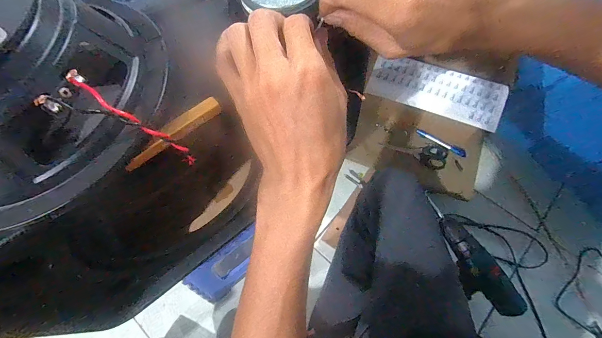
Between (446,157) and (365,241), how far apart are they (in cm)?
33.4

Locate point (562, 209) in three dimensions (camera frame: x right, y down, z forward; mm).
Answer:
(649, 100, 725)

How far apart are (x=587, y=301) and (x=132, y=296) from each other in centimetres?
93.5

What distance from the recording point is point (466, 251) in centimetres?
52.7

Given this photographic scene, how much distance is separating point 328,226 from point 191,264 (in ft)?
1.28

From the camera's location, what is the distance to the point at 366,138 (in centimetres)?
74.7

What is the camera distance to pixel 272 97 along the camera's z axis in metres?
0.18

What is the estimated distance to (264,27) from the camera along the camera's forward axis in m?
0.19

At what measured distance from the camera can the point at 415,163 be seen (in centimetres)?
72.4

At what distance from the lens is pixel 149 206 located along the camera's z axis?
426mm

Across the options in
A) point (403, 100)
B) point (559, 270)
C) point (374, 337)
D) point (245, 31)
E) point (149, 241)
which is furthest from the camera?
point (559, 270)

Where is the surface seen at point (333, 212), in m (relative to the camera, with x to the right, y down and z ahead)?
(0.086, 0.113, 0.768)

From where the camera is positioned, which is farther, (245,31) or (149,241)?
(149,241)

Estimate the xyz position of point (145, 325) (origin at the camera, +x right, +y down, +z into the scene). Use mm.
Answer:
(-355, 358, 667)

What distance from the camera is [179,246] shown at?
443 mm

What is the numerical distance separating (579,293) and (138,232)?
3.063ft

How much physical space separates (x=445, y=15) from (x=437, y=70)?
1.452 feet

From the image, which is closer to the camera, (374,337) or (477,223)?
(374,337)

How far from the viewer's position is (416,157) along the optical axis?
28.53 inches

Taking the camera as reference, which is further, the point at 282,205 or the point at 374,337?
the point at 374,337

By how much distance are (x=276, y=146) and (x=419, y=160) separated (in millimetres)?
606

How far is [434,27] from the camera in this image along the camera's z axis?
0.678 ft

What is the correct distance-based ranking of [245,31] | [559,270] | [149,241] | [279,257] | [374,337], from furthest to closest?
[559,270] > [374,337] > [149,241] > [279,257] > [245,31]
